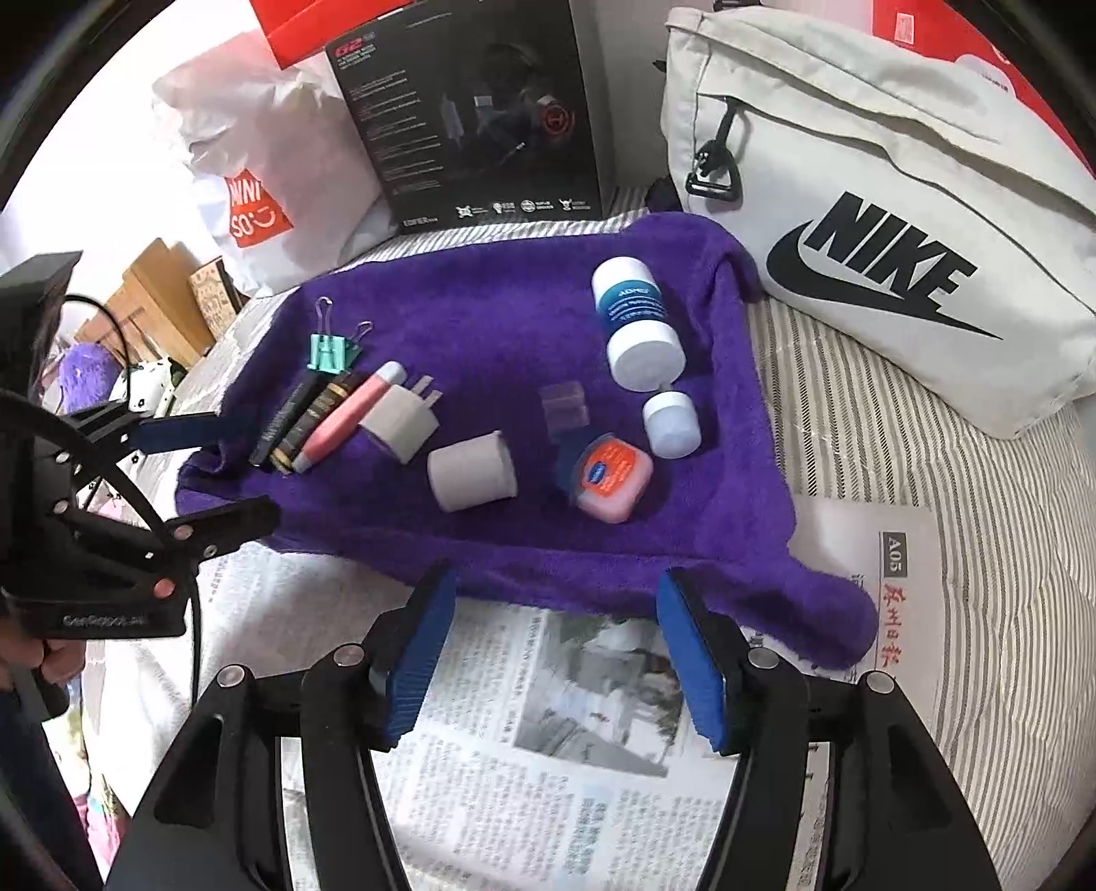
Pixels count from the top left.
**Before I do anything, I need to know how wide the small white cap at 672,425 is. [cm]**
2.3 cm

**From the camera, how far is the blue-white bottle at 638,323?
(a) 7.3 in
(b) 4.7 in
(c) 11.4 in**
a

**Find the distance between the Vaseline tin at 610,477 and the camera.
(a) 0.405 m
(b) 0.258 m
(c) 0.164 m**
c

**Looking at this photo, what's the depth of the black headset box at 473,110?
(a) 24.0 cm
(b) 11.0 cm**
a

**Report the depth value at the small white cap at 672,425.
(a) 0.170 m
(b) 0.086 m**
a

